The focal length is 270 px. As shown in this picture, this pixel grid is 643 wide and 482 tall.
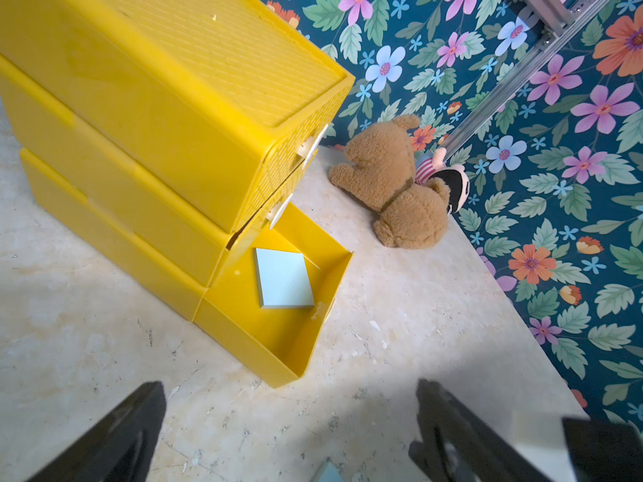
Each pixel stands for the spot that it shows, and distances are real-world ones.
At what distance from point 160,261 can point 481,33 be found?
75.7 cm

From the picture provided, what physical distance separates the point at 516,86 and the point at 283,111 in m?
0.82

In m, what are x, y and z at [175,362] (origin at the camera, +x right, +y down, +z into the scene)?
(-0.144, 0.111, 0.250)

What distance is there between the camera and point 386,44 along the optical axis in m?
0.56

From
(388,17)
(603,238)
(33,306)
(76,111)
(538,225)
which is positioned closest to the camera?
(76,111)

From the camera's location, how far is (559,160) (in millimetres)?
685

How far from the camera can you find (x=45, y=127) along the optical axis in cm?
17.6

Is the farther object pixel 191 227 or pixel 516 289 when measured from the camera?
pixel 516 289

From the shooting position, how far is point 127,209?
0.653ft

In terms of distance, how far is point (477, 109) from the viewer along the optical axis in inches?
31.16

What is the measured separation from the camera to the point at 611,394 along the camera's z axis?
2.038 ft

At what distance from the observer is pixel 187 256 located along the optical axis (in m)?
0.20

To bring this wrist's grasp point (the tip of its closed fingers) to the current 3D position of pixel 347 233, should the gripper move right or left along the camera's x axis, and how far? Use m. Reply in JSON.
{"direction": "right", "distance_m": 0.054}

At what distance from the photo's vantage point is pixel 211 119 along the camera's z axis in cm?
13.6

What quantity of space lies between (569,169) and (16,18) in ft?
2.97

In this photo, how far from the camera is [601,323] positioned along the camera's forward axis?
0.63m

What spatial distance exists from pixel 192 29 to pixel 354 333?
35.8cm

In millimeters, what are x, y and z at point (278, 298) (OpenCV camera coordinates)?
(-56, 68, 337)

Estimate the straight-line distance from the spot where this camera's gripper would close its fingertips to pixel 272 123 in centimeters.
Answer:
12.7

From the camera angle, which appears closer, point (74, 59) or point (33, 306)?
point (74, 59)

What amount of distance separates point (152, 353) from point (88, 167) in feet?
0.54

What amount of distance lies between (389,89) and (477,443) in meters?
0.69

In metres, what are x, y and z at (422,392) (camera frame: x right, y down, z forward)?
(0.035, 0.050, 0.099)

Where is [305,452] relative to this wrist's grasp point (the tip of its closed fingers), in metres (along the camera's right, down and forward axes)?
(-0.007, 0.149, 0.175)

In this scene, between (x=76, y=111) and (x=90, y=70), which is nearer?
(x=90, y=70)

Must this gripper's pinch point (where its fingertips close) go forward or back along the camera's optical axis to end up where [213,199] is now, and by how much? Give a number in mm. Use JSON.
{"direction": "forward", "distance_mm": 68}

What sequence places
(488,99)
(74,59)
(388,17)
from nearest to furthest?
(74,59) < (388,17) < (488,99)
